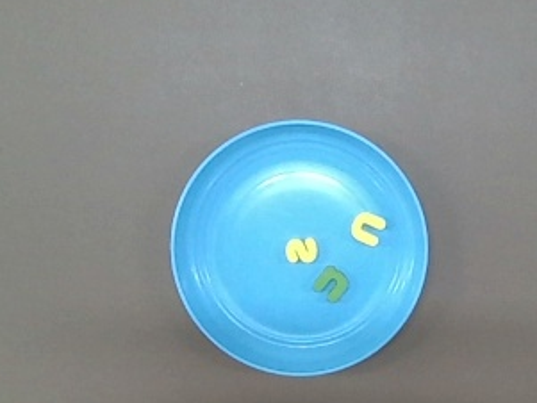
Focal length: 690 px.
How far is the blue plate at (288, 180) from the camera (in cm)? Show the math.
Real size ≈ 19.6 cm
Edges: (172, 248), (427, 248)
Size in the image = 427 - 172 = 255 px
Distance from the camera = focal length × real size / size in the image = 690 × 19.6 / 255 = 53.0 cm
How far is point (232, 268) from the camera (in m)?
0.550
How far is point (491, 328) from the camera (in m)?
0.559
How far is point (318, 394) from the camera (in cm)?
57.1
